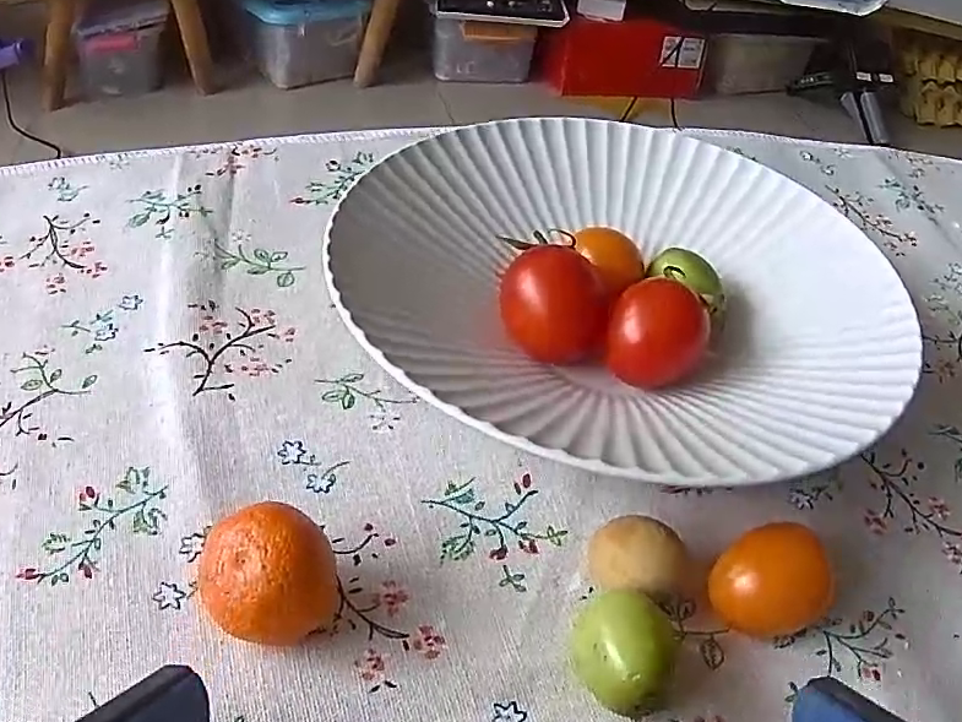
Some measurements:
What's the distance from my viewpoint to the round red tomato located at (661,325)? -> Around 29.1cm.
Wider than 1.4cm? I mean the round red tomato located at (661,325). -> Yes.
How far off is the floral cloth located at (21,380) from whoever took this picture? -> Around 28.9cm.
